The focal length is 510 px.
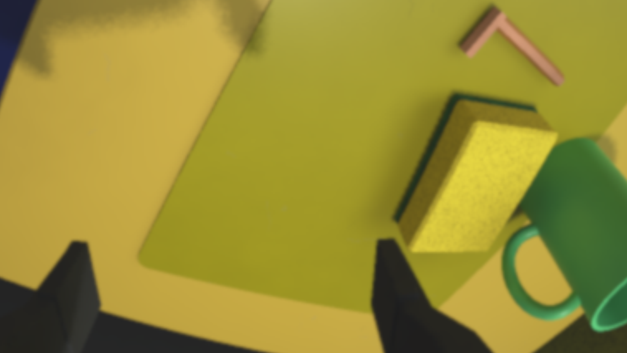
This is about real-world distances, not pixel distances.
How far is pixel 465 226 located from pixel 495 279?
5.52 inches

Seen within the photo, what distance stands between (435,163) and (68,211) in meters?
0.21

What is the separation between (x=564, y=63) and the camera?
10.85 inches

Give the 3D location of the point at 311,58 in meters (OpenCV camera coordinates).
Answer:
(0.000, -0.056, 0.242)

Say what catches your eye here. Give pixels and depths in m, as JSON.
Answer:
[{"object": "mug", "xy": [593, 239], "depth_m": 0.271}, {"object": "sponge", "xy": [473, 174], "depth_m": 0.275}, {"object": "hex key", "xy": [515, 38], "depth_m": 0.248}]

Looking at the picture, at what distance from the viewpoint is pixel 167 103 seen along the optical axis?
0.24 meters

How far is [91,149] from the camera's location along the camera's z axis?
0.25m

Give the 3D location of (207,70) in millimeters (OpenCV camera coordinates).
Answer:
(-50, -50, 236)

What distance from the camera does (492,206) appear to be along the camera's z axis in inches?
11.67

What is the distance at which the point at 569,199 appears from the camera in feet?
0.96

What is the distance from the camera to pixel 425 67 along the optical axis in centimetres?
25.8

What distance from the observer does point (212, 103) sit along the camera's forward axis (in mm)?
249

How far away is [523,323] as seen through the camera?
19.30 inches
